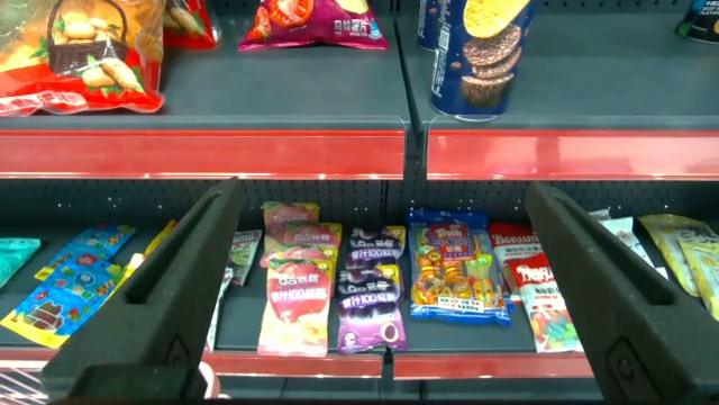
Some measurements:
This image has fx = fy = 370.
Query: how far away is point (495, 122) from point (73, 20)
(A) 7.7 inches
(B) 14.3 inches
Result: (B)
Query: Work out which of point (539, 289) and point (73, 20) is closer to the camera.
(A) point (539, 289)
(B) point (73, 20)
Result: (B)
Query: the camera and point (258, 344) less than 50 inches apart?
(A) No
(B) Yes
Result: (B)
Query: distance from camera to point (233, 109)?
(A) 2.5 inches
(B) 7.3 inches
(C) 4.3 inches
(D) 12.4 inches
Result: (D)
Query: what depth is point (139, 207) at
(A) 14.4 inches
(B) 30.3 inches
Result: (B)
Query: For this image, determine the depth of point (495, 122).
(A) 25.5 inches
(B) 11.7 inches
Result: (B)
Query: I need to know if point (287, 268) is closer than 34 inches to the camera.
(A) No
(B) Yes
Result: (B)
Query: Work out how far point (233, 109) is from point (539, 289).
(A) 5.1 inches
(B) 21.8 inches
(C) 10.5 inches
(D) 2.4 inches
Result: (B)
